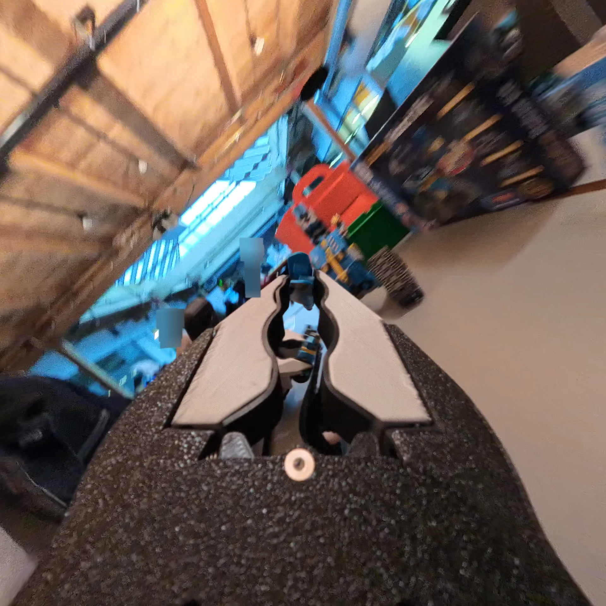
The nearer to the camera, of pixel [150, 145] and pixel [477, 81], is pixel [477, 81].
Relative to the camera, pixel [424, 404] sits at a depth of 0.067 m.
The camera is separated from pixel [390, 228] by 0.652 m.
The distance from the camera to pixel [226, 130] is 4.614 m.
